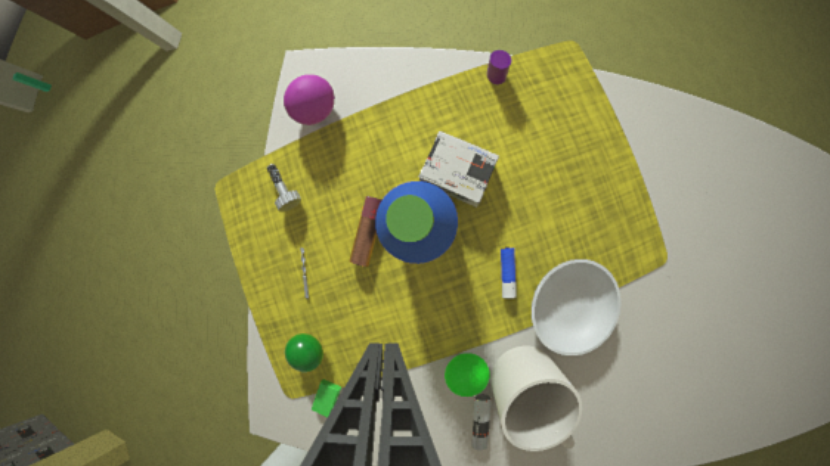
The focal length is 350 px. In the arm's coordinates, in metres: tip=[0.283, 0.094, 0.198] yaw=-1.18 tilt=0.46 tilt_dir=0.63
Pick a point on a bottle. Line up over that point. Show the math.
Bottle: pixel (417, 221)
Going straight down, the gripper lands at: (427, 281)
Error right in the picture ~ 0.003 m
Error up in the picture ~ 0.053 m
Picture right, in the arm's axes = (cos(yaw), sin(yaw)) = (cos(-1.18), sin(-1.18)) = (0.381, -0.925)
Picture up, in the arm's axes = (-sin(yaw), cos(yaw)) = (0.925, 0.381)
Move = error right * picture right + error up * picture up = 0.003 * (0.381, -0.925) + 0.053 * (0.925, 0.381) = (0.050, 0.017) m
New position = tip + move = (0.283, 0.094) + (0.050, 0.017) = (0.333, 0.111) m
Length of the move = sqrt(0.050**2 + 0.017**2) = 0.053 m
Lined up before the move (within 0.02 m)? 0.053 >= 0.02, so no
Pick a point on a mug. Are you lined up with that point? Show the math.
Mug: pixel (539, 404)
Going straight down, the gripper lands at: (427, 281)
Error right in the picture ~ 0.121 m
Error up in the picture ~ -0.134 m
Picture right, in the arm's axes = (cos(yaw), sin(yaw)) = (cos(-1.18), sin(-1.18)) = (0.381, -0.925)
Picture up, in the arm's axes = (-sin(yaw), cos(yaw)) = (0.925, 0.381)
Move = error right * picture right + error up * picture up = 0.121 * (0.381, -0.925) + (-0.134) * (0.925, 0.381) = (-0.078, -0.163) m
New position = tip + move = (0.283, 0.094) + (-0.078, -0.163) = (0.205, -0.069) m
Length of the move = sqrt((-0.078)**2 + (-0.163)**2) = 0.181 m
Lined up (within 0.02 m)? 0.181 >= 0.02, so no
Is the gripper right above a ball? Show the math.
Ball: pixel (467, 375)
Going straight down, the gripper lands at: (427, 281)
Error right in the picture ~ 0.040 m
Error up in the picture ~ -0.086 m
Picture right, in the arm's axes = (cos(yaw), sin(yaw)) = (cos(-1.18), sin(-1.18)) = (0.381, -0.925)
Picture up, in the arm's axes = (-sin(yaw), cos(yaw)) = (0.925, 0.381)
Move = error right * picture right + error up * picture up = 0.040 * (0.381, -0.925) + (-0.086) * (0.925, 0.381) = (-0.064, -0.070) m
New position = tip + move = (0.283, 0.094) + (-0.064, -0.070) = (0.219, 0.024) m
Length of the move = sqrt((-0.064)**2 + (-0.070)**2) = 0.095 m
Lined up (within 0.02 m)? 0.095 >= 0.02, so no
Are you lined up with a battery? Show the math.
Battery: pixel (365, 233)
Going straight down, the gripper lands at: (427, 281)
Error right in the picture ~ -0.061 m
Error up in the picture ~ 0.050 m
Picture right, in the arm's axes = (cos(yaw), sin(yaw)) = (cos(-1.18), sin(-1.18)) = (0.381, -0.925)
Picture up, in the arm's axes = (-sin(yaw), cos(yaw)) = (0.925, 0.381)
Move = error right * picture right + error up * picture up = -0.061 * (0.381, -0.925) + 0.050 * (0.925, 0.381) = (0.023, 0.075) m
New position = tip + move = (0.283, 0.094) + (0.023, 0.075) = (0.306, 0.169) m
Length of the move = sqrt(0.023**2 + 0.075**2) = 0.078 m
Lined up (within 0.02 m)? 0.078 >= 0.02, so no
